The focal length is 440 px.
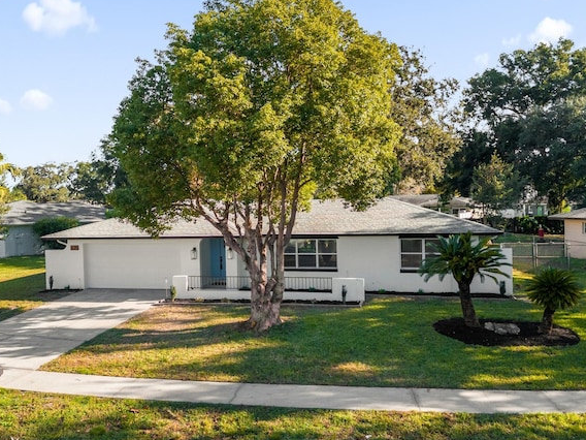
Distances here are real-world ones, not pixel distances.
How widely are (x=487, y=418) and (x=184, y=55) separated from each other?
10.5m

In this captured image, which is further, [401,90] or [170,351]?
[401,90]

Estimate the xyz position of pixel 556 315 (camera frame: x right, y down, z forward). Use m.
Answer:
(8.58, 3.10, 14.35)

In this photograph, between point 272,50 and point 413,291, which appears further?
point 413,291

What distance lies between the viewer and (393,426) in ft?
24.9

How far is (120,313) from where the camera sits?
16487 mm

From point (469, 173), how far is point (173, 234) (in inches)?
1456

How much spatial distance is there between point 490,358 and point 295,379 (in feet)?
15.8

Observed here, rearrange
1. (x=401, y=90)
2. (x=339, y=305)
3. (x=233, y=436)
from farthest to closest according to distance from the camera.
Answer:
(x=401, y=90) → (x=339, y=305) → (x=233, y=436)

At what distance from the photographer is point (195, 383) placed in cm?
973

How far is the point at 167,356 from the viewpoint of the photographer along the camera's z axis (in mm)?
11479

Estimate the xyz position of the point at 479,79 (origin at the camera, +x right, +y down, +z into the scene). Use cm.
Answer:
(1997, -1513, 4670)

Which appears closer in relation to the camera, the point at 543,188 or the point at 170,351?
the point at 170,351

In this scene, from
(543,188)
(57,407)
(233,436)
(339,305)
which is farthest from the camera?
(543,188)

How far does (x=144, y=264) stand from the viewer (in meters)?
20.7

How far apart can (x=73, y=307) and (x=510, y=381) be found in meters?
15.8

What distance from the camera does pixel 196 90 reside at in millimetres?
11225

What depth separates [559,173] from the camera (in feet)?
142

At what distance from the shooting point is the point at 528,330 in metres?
12.6

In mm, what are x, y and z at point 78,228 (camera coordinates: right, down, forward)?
(-10620, 426, 21610)

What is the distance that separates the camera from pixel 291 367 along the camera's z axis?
1045cm

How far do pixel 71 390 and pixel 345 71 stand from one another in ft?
35.0

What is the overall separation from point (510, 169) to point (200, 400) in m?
36.6
